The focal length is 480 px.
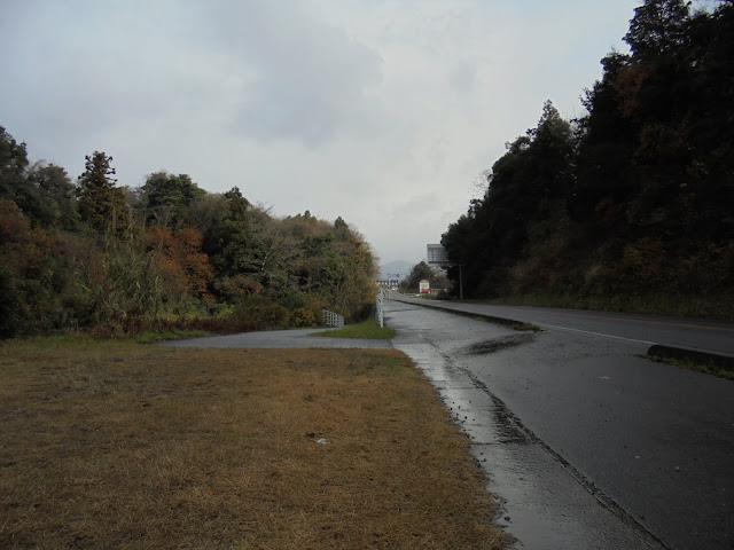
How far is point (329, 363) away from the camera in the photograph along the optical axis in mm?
10109

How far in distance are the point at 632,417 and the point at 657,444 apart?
3.30 ft

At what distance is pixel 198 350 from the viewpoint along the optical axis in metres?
13.1

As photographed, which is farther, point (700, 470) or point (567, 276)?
point (567, 276)

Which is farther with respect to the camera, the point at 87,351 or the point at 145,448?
the point at 87,351

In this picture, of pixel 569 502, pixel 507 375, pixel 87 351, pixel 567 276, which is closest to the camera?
pixel 569 502

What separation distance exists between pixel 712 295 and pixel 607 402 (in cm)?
1691

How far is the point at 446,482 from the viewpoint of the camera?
149 inches

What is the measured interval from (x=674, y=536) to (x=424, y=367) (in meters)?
7.54

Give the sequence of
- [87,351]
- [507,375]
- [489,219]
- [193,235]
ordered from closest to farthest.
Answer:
[507,375] → [87,351] → [193,235] → [489,219]

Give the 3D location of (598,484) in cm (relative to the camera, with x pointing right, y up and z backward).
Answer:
(192, -174, -397)

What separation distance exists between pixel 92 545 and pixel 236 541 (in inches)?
31.4

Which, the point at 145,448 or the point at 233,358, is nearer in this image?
the point at 145,448

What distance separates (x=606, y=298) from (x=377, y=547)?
2875cm

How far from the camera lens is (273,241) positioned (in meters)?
43.8

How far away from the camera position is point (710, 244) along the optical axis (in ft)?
69.2

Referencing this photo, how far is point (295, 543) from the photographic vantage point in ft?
9.17

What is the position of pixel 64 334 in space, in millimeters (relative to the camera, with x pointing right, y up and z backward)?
(-10030, -1960, -15836)

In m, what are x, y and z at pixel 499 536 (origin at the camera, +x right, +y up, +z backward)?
(0.83, -1.65, -3.00)

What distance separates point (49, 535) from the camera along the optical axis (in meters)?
2.78

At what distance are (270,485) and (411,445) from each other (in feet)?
5.45

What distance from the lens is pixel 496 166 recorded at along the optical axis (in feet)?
198

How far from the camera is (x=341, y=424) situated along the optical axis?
207 inches
